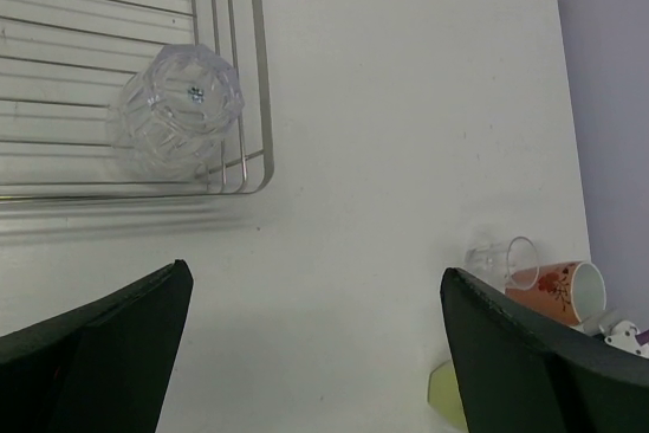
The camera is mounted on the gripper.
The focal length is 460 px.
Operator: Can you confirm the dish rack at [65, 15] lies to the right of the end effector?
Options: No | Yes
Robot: No
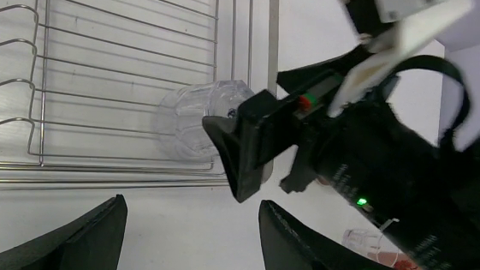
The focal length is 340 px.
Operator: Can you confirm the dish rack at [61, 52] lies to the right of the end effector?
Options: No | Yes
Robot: No
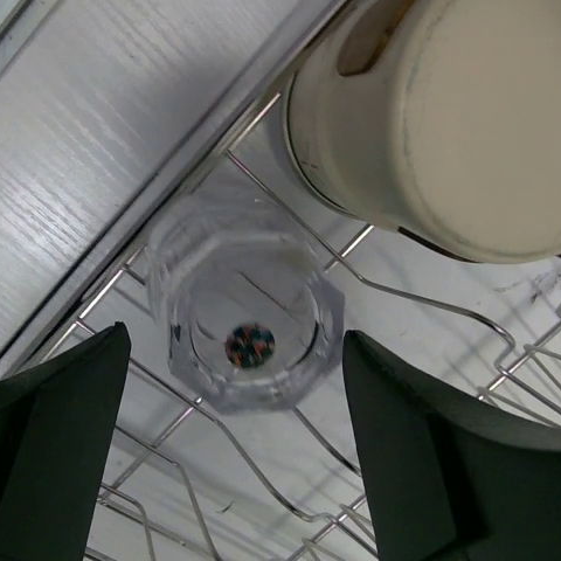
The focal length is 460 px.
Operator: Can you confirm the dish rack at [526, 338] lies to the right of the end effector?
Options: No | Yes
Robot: Yes
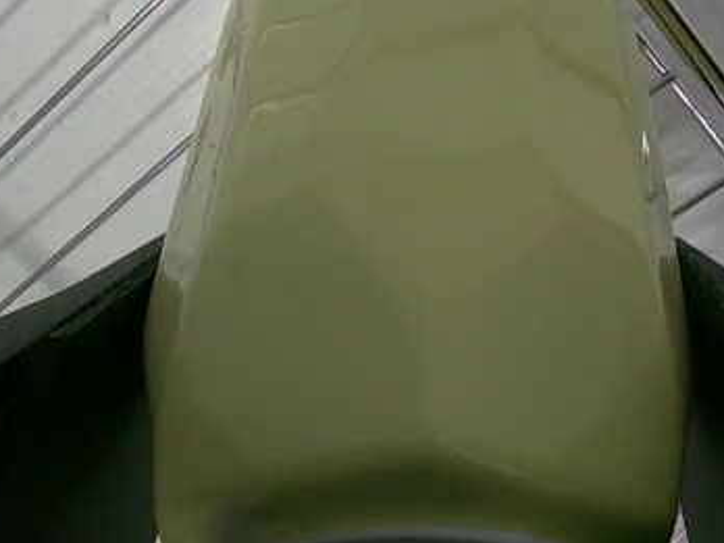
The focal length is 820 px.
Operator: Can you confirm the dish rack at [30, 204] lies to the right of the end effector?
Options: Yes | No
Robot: No
